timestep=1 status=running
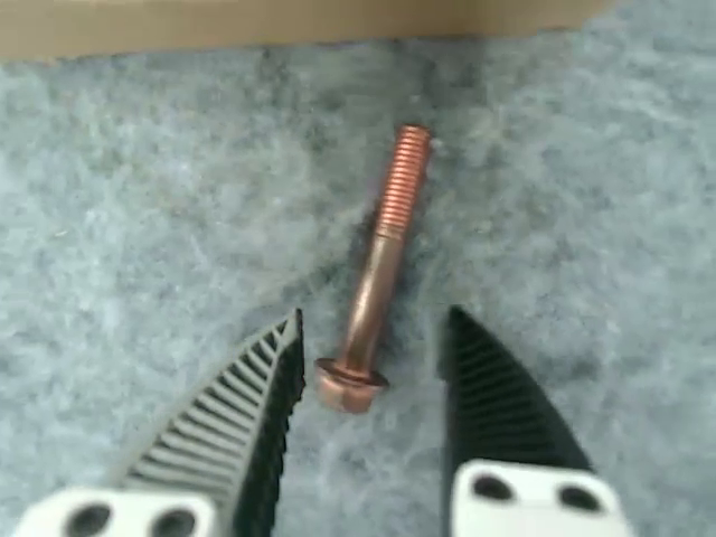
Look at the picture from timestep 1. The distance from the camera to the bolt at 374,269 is 12.2 cm.
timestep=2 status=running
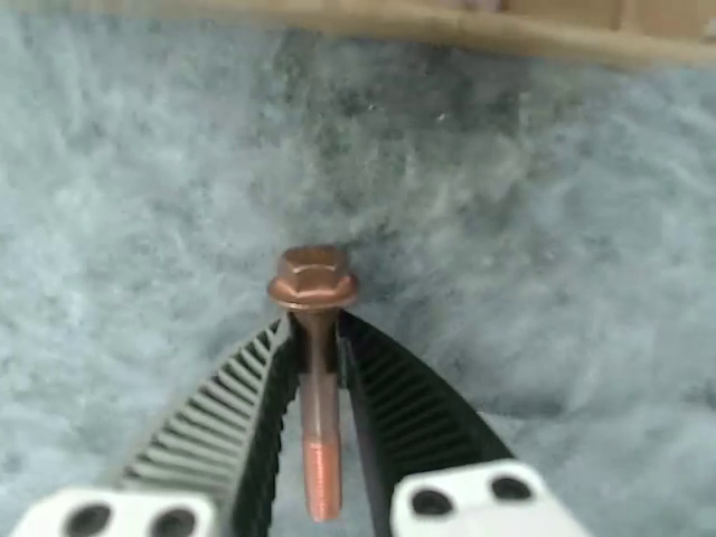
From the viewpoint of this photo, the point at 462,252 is 11.8 cm away.
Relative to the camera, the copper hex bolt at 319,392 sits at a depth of 12.0 cm.
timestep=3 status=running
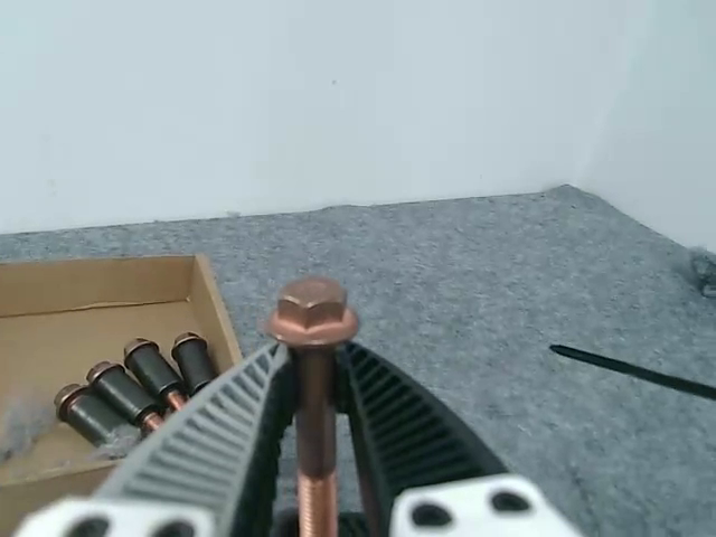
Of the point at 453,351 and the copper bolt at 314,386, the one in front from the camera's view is the copper bolt at 314,386.
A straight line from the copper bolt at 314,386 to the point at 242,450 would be 3.6 cm long.
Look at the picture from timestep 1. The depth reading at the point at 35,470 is 13.3 cm.
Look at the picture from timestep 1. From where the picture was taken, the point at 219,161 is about 12.1 cm away.
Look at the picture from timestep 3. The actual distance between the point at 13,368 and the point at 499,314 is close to 37.5 cm.
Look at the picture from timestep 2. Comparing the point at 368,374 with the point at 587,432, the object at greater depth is the point at 587,432.
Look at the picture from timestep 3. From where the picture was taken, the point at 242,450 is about 8.5 cm away.
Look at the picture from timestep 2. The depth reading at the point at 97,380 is 12.6 cm.
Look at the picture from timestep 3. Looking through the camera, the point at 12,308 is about 35.5 cm away.
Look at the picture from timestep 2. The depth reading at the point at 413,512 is 7.1 cm.
